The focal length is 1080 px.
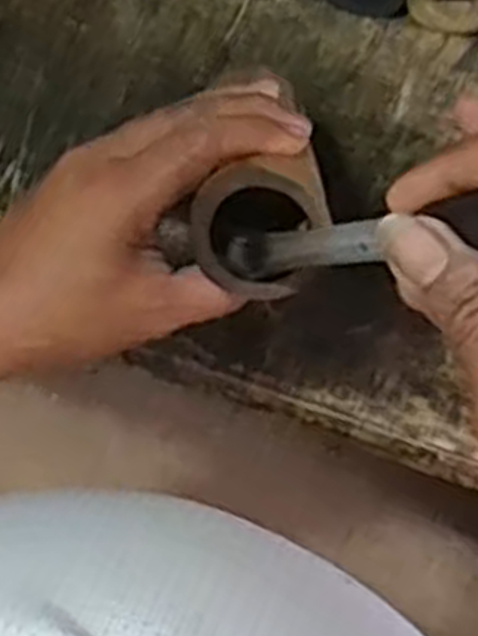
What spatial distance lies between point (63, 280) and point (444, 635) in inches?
29.92

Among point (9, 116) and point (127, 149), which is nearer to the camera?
point (127, 149)

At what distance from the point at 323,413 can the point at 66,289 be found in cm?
21.1

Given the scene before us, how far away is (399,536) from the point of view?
3.534ft

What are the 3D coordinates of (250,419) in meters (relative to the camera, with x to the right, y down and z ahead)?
(0.011, 0.100, 1.120)

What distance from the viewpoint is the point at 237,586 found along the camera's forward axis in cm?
38.2

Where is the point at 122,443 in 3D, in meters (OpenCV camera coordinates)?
(-0.119, 0.125, 1.124)

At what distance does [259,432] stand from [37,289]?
720 mm

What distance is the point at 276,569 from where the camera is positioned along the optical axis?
0.400 metres

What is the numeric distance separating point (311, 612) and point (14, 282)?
16.1 cm

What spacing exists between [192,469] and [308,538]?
13.1 centimetres

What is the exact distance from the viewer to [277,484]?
111.2 centimetres

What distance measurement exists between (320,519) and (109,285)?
724 mm

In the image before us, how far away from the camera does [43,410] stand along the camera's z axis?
111.3 centimetres

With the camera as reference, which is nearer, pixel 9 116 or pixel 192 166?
pixel 192 166

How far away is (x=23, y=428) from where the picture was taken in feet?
3.648

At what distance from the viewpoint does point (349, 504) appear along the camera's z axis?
109.6cm

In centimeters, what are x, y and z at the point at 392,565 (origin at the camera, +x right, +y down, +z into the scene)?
(14.3, 22.8, 107.1)

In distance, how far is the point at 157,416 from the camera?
1123 millimetres

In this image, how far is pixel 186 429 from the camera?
1123mm
